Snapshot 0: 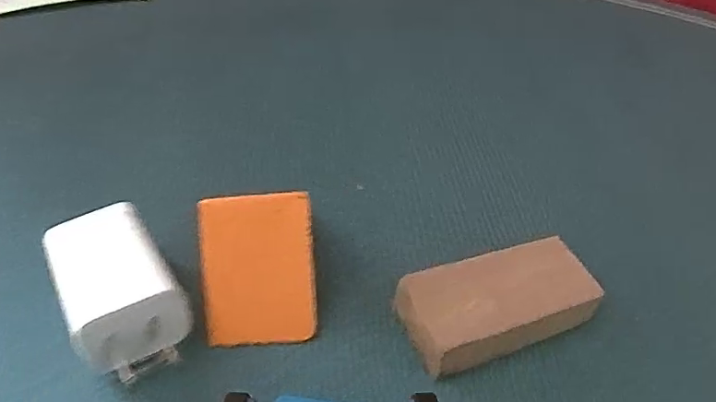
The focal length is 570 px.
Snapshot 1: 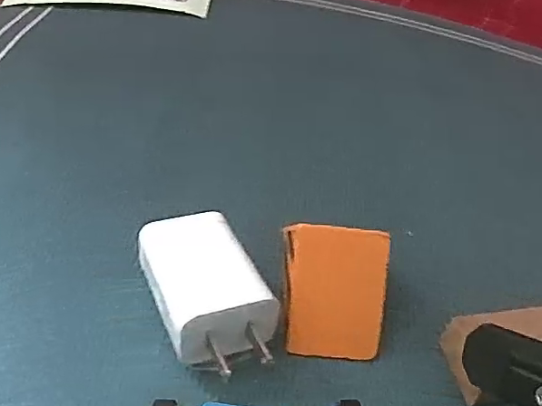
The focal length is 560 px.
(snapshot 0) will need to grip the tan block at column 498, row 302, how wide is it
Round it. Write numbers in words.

three centimetres

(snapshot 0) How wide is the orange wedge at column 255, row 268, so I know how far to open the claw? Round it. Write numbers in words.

three centimetres

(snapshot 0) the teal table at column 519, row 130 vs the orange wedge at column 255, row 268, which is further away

the teal table

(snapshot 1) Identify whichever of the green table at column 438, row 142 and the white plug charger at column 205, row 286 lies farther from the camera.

the green table

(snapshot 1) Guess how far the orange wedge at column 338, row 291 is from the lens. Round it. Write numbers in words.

seventeen centimetres

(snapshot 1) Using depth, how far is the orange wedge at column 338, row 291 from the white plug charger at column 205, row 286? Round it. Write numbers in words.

four centimetres

